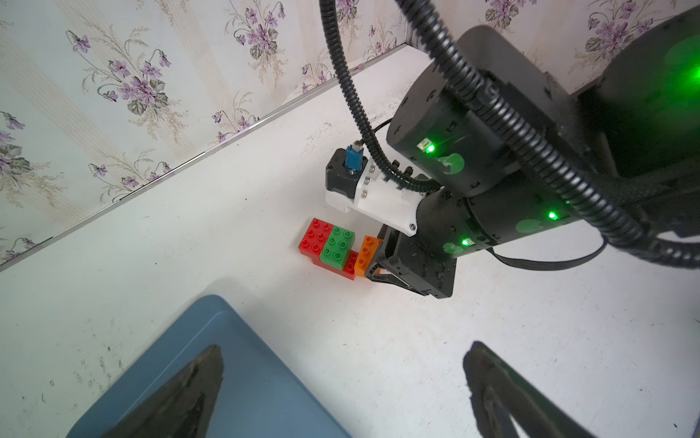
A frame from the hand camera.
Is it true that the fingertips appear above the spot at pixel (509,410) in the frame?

Yep.

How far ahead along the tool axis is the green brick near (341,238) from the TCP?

222 millimetres.

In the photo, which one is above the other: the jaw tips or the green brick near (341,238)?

The green brick near (341,238).

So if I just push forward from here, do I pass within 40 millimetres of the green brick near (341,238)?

Nope.

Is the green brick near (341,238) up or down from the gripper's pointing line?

Down.

